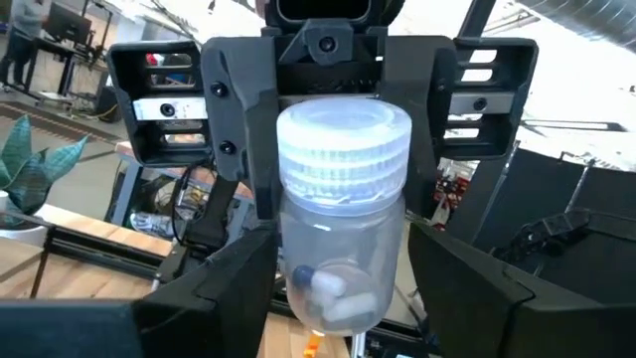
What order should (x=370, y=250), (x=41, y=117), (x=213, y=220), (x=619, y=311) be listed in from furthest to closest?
(x=41, y=117), (x=213, y=220), (x=370, y=250), (x=619, y=311)

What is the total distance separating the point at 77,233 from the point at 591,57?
171.32 inches

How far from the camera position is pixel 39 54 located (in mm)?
4653

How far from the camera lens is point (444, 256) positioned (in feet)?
0.272

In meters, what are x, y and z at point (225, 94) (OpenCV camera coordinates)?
(-0.041, -0.038, 0.140)

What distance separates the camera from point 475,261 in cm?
7.7

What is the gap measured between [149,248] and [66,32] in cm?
543.6

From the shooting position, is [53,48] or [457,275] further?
[53,48]

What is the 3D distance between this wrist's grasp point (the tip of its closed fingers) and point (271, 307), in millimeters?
661

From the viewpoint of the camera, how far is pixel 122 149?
5.207 ft

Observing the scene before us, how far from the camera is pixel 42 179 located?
0.519 m

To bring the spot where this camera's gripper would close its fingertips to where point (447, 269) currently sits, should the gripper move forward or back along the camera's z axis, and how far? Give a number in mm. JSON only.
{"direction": "back", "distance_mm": 28}

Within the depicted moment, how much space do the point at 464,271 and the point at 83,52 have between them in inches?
242.95

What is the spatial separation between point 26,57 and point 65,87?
0.587m

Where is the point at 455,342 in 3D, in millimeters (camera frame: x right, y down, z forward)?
(33, 40, 79)

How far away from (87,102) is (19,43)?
43.72 inches

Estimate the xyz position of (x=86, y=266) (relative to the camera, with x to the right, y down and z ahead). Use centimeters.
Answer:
(-45.7, 16.5, 62.4)

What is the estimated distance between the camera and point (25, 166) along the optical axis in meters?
0.506

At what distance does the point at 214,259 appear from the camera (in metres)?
0.076

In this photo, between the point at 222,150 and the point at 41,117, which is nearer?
the point at 222,150

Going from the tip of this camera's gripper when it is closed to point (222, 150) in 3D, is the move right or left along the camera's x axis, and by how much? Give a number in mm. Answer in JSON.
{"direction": "left", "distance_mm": 56}

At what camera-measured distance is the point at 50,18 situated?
14.615ft

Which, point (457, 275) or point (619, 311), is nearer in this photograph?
point (619, 311)

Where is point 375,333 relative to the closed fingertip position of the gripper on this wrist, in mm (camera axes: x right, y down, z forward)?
(119, 335, 638)

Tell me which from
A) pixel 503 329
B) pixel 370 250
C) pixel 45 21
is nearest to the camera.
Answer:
pixel 503 329

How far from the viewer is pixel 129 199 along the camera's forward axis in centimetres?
170.0

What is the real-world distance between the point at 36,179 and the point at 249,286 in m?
0.623
